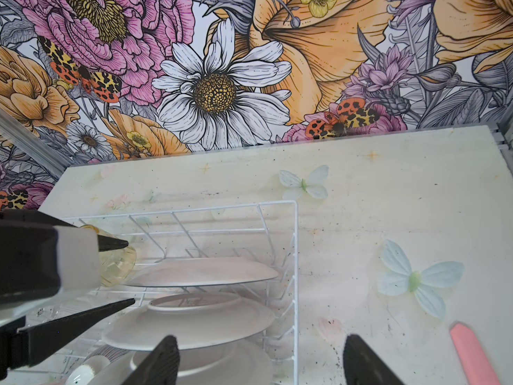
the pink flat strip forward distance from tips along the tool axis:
10 centimeters
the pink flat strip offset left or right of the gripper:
right: 25 centimeters
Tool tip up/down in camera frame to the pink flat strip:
down
